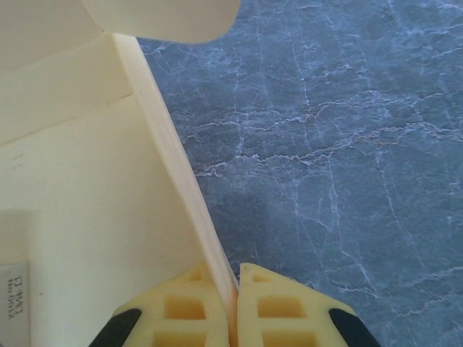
Suppose the label at x=14, y=292 gets bumped rightward in the photo. Does that move it toward the centre?
1) no
2) yes
2
If I flick the label at x=14, y=292 sideways toward whichever left-or-right border of the image is farthest, does it go left or right?
1) right
2) left
1
If this image were projected onto a see-through screen, is the box at x=95, y=188 on the right or left for viewers behind the screen?
1) right
2) left
1
